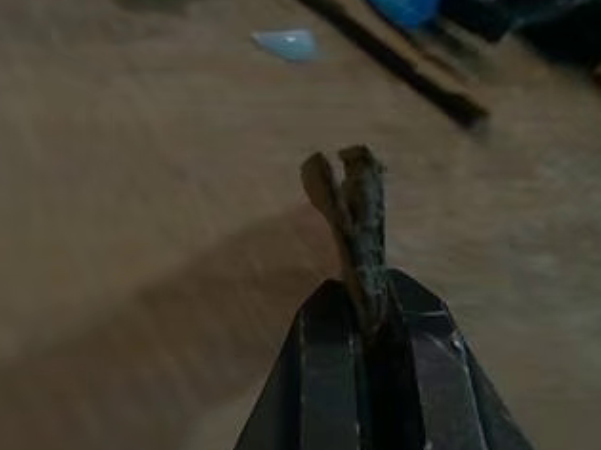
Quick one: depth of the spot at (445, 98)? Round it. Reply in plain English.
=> Maybe 35 cm.
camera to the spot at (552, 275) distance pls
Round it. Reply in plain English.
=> Roughly 29 cm.
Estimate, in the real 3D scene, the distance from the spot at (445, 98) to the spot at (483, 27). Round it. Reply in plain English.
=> About 8 cm, straight-line.
